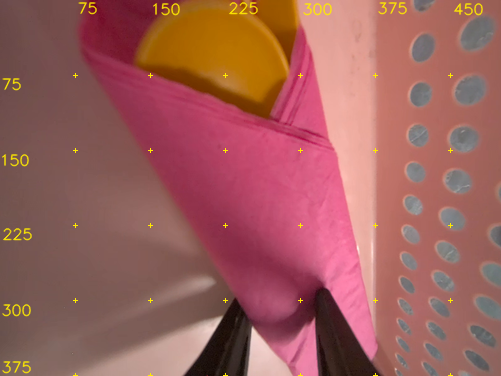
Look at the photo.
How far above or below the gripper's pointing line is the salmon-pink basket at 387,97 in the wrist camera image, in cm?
7.7 up

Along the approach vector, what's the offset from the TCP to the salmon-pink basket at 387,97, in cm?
3.4

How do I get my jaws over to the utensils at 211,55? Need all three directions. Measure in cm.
1.6 to the left; 9.0 up; 0.3 back

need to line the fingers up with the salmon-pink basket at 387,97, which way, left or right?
right

